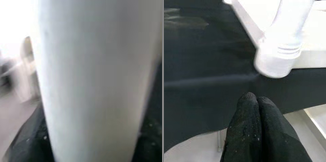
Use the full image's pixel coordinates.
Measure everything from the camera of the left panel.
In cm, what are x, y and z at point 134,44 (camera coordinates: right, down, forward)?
(2.0, -1.4, 5.2)

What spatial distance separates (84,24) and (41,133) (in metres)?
0.048

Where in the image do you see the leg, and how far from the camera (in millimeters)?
(97,77), 55 millimeters

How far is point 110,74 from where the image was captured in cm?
5.5

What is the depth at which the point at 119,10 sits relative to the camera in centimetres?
4.6

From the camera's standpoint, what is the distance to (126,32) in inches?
1.94

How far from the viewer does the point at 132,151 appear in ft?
0.208

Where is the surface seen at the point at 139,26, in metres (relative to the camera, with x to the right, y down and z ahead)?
(0.021, -0.019, 0.050)

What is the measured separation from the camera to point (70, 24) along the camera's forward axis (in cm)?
4.8

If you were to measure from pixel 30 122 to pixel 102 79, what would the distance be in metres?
0.039

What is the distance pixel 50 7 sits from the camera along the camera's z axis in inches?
1.87

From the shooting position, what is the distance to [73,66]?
0.177 feet

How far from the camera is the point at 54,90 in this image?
0.061 meters

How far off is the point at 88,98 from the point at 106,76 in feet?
0.040

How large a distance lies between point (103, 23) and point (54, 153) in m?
0.057
